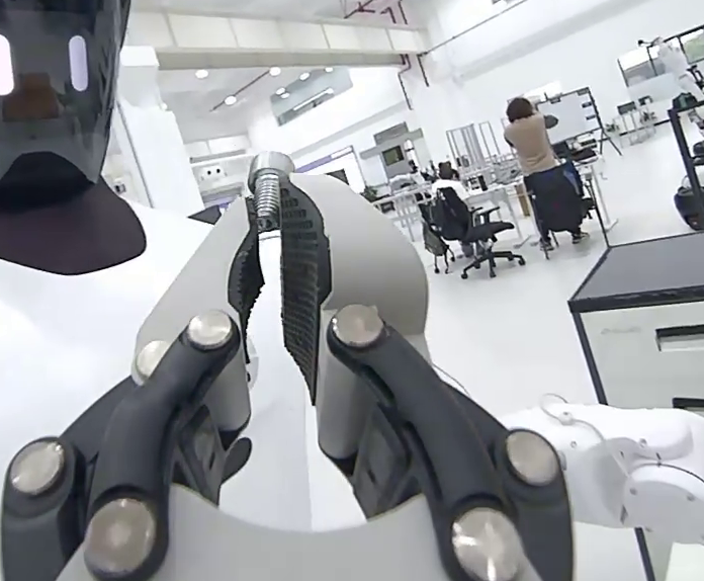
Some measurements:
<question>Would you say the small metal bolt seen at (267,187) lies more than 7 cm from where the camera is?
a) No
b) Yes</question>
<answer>b</answer>
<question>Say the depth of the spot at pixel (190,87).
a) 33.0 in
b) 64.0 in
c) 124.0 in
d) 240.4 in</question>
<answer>d</answer>
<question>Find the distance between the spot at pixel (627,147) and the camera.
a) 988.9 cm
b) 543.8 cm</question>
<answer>b</answer>
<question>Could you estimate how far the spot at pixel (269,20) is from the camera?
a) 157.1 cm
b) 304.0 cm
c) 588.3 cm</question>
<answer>c</answer>
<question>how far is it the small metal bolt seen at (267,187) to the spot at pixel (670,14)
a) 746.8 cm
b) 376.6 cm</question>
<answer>a</answer>
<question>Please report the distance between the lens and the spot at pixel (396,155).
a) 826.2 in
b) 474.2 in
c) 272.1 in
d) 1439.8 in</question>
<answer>c</answer>
